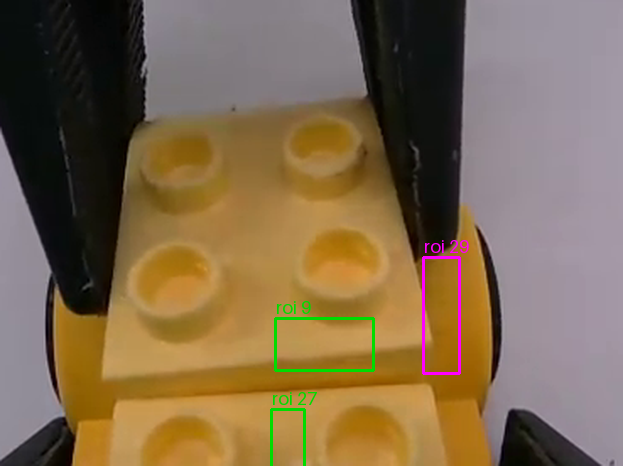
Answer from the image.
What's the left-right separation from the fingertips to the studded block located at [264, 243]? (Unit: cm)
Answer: About 0.3 centimeters left, I think.
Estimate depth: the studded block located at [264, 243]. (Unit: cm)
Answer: The studded block located at [264, 243] sits about 6.9 centimeters away.
